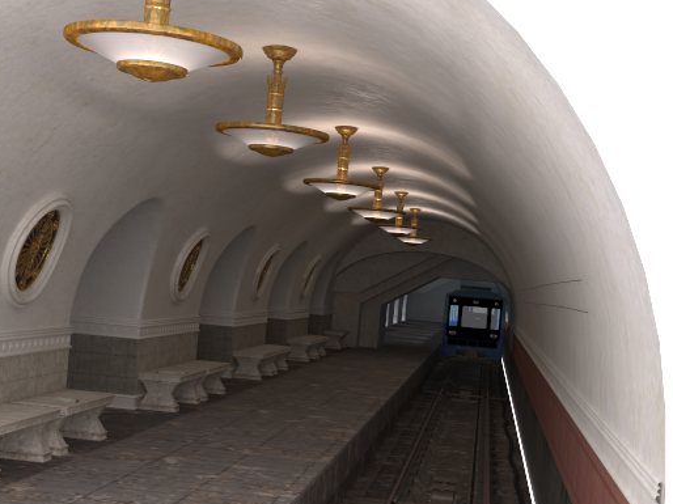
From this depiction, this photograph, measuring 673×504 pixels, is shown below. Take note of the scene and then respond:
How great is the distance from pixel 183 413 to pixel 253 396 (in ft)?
10.2

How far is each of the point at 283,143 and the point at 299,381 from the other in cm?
1285

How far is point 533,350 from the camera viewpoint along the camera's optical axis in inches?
748

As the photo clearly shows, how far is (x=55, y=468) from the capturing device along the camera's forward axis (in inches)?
437

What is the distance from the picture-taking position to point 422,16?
6.98 metres

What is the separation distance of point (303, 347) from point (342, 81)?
16858 mm

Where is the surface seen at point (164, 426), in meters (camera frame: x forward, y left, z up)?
(14.62, 2.17, -2.20)

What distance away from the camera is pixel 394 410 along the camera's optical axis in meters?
22.3

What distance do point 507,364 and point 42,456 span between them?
3345 cm

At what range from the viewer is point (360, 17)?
8211 mm

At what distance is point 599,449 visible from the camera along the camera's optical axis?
25.9ft

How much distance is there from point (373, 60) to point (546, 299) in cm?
555

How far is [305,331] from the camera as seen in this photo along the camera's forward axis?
30.9 meters

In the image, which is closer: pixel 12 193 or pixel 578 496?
pixel 578 496

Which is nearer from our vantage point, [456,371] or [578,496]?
[578,496]

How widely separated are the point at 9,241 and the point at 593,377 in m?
5.75

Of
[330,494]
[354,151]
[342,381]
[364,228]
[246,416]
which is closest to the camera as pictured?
[330,494]

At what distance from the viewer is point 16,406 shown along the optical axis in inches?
453

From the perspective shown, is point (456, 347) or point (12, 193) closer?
point (12, 193)

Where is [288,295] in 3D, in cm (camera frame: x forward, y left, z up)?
(2799, 115, -105)

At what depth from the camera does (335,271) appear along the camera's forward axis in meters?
34.4

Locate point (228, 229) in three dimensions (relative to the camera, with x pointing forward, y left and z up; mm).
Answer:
(19087, 1764, 360)

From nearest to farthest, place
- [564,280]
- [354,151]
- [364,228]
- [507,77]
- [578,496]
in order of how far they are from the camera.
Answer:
[507,77] → [578,496] → [564,280] → [354,151] → [364,228]
